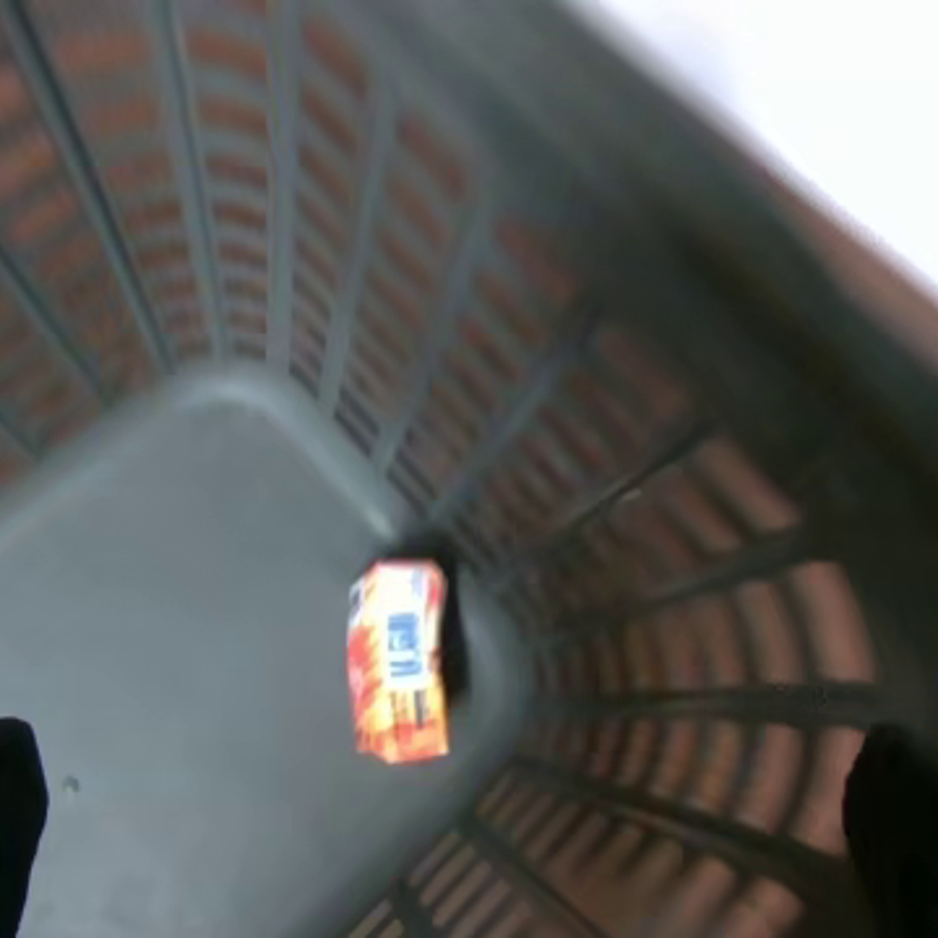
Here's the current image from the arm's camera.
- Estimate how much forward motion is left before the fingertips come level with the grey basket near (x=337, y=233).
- 192mm
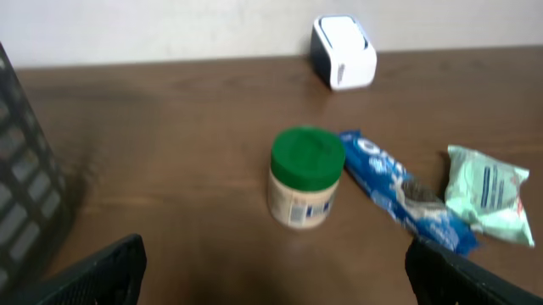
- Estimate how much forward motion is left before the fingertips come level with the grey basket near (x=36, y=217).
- 98mm
